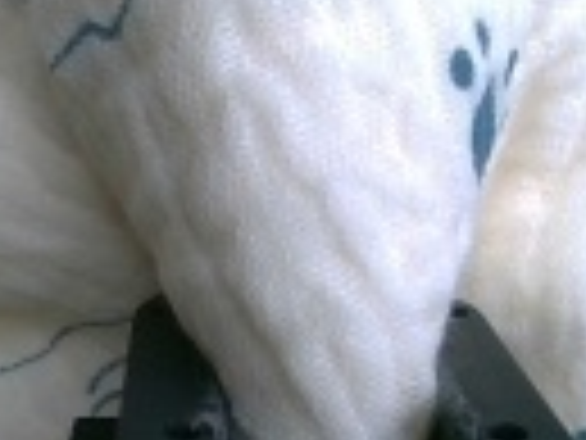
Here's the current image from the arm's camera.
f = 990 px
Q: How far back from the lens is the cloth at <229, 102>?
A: 7.7 centimeters
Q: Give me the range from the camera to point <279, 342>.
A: 8.1 centimeters
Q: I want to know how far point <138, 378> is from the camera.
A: 8.4 centimeters
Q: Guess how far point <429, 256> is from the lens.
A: 8.5 centimeters
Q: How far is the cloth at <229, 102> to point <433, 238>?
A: 2.2 centimeters
